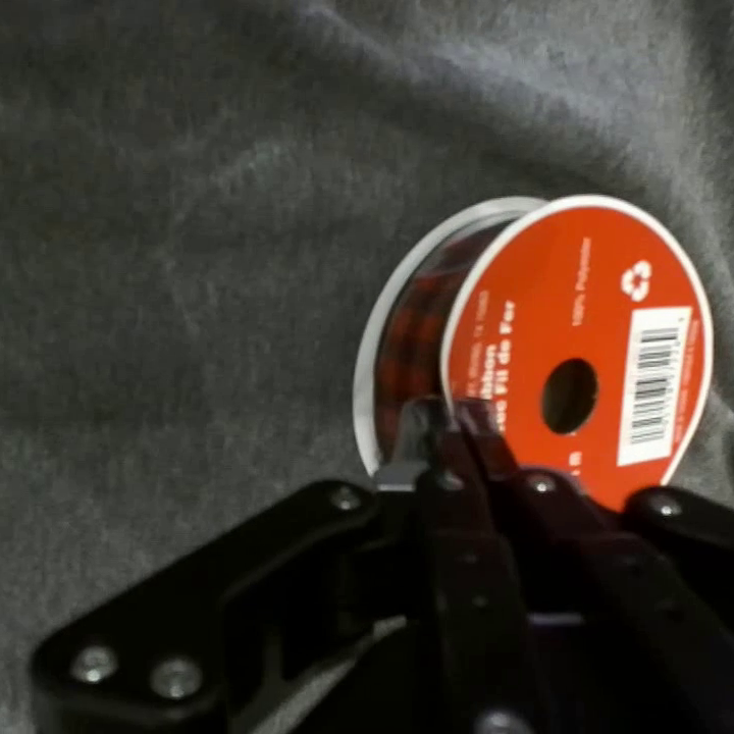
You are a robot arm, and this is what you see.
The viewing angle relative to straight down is 33°.
